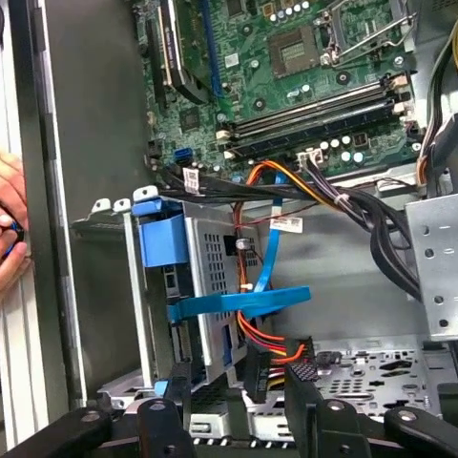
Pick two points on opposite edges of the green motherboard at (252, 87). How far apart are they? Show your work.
Real size ≈ 24.9 cm
Edges: (146, 93), (407, 79)
Apparent size = √((407 - 146)² + (93 - 79)²) = 261 px
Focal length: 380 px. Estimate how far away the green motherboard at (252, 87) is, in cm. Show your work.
Depth = focal length · real size / apparent size = 380 · 24.9 / 261 = 36.3 cm
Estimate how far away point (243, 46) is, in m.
0.358
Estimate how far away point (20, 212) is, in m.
0.458
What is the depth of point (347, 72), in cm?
31.8
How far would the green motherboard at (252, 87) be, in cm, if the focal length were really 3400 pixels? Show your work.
Depth = focal length · real size / apparent size = 3400 · 24.9 / 261 = 324.4 cm
